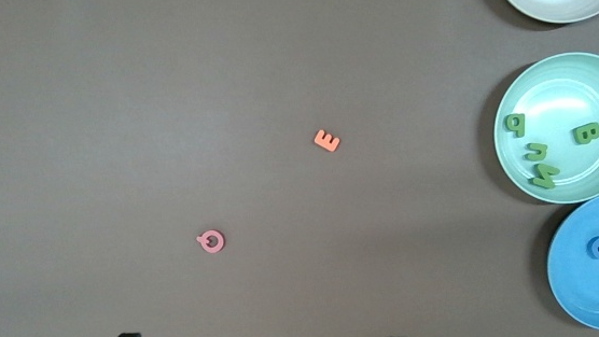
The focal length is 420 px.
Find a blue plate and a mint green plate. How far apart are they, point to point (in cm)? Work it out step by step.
Blue plate: at (591, 249), depth ≈ 57.9 cm
Mint green plate: at (565, 114), depth ≈ 56.6 cm
Offset across the image ≈ 19.2 cm
Depth offset = 57.9 - 56.6 = 1.3 cm
Straight-line distance = √(offset across the image² + depth offset²) = √(19.2² + 1.3²) = 19.2 cm
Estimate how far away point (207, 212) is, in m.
0.601
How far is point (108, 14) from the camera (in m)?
0.573
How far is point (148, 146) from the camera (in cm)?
59.2
